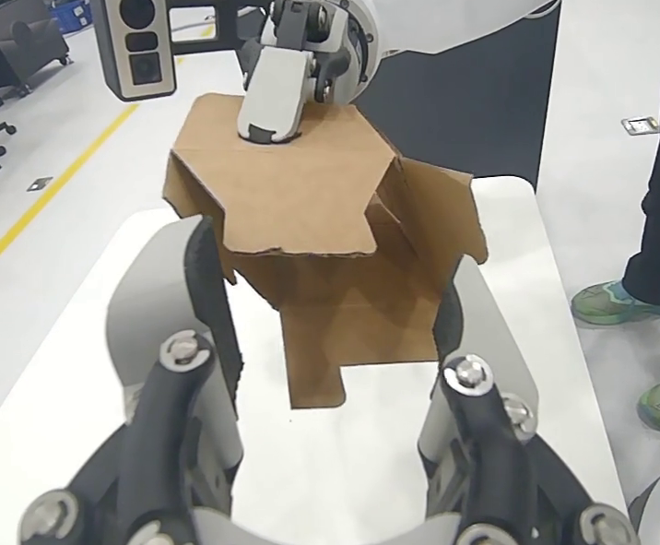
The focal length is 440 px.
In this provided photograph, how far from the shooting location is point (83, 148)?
2.586 m

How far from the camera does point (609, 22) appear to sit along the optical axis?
2487mm

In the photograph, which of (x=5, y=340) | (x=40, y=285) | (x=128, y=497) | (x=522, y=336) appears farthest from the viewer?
(x=40, y=285)

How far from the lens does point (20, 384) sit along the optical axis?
48.9 cm

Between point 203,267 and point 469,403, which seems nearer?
point 469,403

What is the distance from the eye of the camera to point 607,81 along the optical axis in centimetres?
201.5

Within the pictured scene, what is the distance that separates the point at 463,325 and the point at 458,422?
0.026 m

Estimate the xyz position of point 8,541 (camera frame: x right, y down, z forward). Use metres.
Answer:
(-0.283, 0.238, 0.368)

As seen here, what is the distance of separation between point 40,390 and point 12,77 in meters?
4.218

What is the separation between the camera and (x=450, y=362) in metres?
0.090

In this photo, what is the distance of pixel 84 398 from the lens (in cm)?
46.1

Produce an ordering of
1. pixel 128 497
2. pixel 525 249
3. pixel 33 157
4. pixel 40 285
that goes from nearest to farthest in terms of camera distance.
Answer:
1. pixel 128 497
2. pixel 525 249
3. pixel 40 285
4. pixel 33 157

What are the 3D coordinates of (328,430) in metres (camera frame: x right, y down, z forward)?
(-0.001, 0.137, 0.384)

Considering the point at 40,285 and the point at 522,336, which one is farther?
the point at 40,285

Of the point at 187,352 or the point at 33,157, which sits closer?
the point at 187,352

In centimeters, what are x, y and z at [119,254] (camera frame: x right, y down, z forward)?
(-30.4, -2.5, 62.5)

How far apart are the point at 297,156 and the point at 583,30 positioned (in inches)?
120.26

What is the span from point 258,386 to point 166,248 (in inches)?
13.61

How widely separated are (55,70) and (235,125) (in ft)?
16.336

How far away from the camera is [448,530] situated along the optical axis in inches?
2.45

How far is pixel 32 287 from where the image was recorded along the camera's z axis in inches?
67.71

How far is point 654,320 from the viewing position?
1.130 m

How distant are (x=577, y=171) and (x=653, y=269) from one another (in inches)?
28.54
